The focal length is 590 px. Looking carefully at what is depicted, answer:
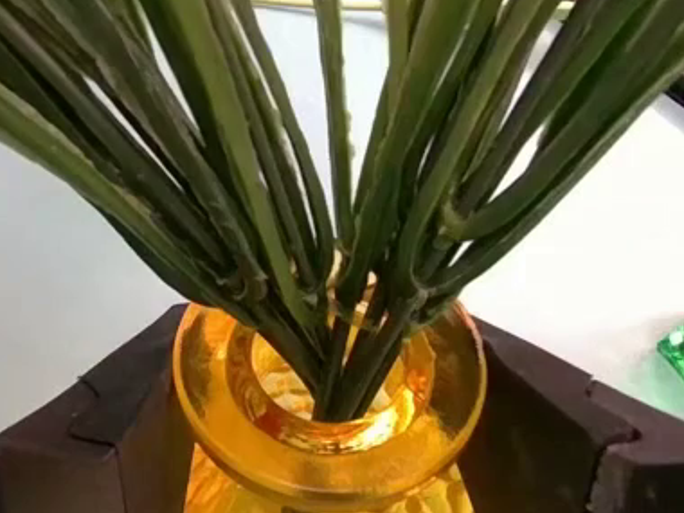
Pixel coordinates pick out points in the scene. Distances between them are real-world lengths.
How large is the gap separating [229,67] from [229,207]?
16 mm

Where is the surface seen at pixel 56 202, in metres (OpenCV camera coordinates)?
(-0.118, -0.022, 0.229)

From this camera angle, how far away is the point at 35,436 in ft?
0.191

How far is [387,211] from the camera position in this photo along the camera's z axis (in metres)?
0.072

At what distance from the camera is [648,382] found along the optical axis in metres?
0.227

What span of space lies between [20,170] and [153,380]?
0.677ft

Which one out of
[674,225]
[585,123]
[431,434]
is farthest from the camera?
[674,225]

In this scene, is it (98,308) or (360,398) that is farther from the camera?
(98,308)

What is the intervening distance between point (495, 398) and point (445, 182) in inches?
1.35

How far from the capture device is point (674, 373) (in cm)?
23.2

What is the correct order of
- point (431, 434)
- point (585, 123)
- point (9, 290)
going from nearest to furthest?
point (585, 123)
point (431, 434)
point (9, 290)

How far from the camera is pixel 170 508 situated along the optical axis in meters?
0.077

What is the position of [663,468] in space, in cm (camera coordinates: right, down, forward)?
(2.9, 2.0, 5.8)

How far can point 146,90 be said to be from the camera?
0.058 m

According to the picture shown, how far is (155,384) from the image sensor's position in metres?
0.071

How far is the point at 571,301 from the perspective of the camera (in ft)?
0.809

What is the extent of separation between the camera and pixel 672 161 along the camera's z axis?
1.075 ft

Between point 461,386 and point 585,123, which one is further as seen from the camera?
point 461,386

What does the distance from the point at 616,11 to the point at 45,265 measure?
0.672ft

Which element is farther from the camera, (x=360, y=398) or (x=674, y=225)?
(x=674, y=225)

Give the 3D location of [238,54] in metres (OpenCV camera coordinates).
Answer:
(-0.011, -0.022, 0.061)

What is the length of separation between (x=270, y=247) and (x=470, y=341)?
3.8cm
